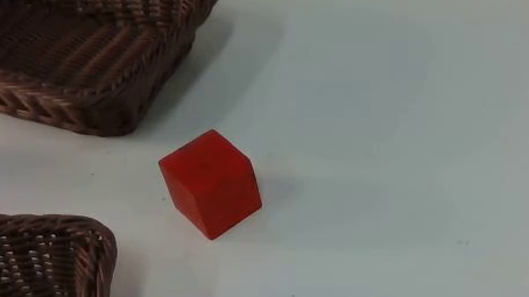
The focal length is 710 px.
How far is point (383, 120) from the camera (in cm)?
58.0
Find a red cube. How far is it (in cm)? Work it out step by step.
Location: (211, 183)
Opposite edges: (189, 143), (237, 224)
Size in the image = √((237 - 189)² + (224 - 143)²) = 94 px
Real size ≈ 6.7 cm
Distance from the camera = focal length · real size / size in the image = 710 · 6.7 / 94 = 50.6 cm
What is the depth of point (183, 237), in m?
0.515
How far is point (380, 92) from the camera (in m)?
0.604
